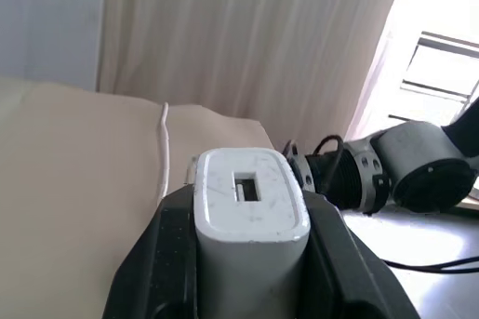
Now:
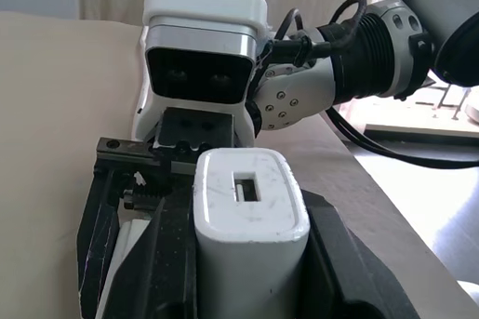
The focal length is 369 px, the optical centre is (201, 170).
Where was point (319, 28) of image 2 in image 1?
[307, 157]
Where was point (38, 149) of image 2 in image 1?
[82, 226]
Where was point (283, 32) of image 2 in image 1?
hidden
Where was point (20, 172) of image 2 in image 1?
[70, 247]
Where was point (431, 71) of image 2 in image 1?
[389, 197]
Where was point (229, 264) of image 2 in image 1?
on the gripper
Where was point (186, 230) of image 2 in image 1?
on the gripper
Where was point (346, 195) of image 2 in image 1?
hidden
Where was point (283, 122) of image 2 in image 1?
hidden
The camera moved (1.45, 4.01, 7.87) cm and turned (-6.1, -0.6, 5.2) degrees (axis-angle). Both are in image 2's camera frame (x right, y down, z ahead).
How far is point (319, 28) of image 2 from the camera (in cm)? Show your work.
In image 1: (307, 157)
Lens distortion: small
Corrected for the turn = (307, 157) rotated by (6.1, 0.6, -5.2) degrees = (309, 107)
Shift in y = 107 - 28 = 79 px
Pixels from centre = 107 - 170 = -63 px
Depth = (focal length * move down - pixels from centre * move ahead) / shift = (369 * 4.01 - (-63) * 7.87) / 79 = (1479.69 - (-495.81)) / 79 = 1975.5 / 79 = 25.0 cm
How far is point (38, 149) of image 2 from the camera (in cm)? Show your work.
In image 1: (82, 226)
Lens distortion: small
Corrected for the turn = (82, 226) rotated by (6.1, 0.6, -5.2) degrees = (91, 196)
Shift in x = 91 - 38 = 53 px
Pixels from centre = 91 - 201 = -110 px
Depth = (focal length * move right - pixels from centre * move ahead) / shift = (369 * 1.45 - (-110) * 7.87) / 53 = (535.05 - (-865.7)) / 53 = 1400.75 / 53 = 26.4 cm
